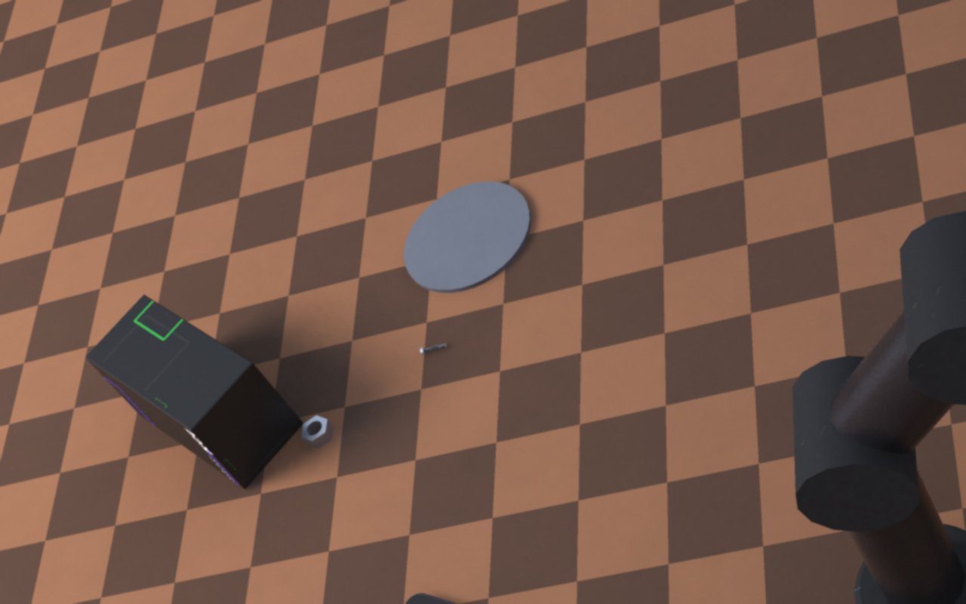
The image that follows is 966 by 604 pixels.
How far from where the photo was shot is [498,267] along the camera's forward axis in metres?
1.41

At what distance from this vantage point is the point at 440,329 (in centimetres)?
140.3

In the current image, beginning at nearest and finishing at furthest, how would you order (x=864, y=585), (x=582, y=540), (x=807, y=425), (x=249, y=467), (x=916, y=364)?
(x=916, y=364), (x=807, y=425), (x=864, y=585), (x=582, y=540), (x=249, y=467)

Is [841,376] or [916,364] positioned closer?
[916,364]

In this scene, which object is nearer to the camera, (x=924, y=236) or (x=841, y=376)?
(x=924, y=236)

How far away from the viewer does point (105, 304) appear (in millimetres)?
1575

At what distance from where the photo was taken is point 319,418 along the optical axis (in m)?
1.38

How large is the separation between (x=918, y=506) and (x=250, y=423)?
52.8cm

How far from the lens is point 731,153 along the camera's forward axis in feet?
4.56

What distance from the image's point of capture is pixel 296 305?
4.858 feet

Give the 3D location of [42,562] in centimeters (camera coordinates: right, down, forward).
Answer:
(-31.8, 18.9, 142.5)

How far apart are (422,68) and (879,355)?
739 millimetres

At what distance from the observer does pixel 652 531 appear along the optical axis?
122.0cm

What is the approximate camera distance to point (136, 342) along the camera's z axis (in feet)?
4.63

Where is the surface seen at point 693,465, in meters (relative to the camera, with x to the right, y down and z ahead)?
(0.132, 0.103, 1.238)

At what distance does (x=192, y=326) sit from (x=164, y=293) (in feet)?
0.54

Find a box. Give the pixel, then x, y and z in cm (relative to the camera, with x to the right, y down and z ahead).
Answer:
(195, 390), at (-19.7, 6.1, 135.4)

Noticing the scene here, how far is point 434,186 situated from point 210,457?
0.28m
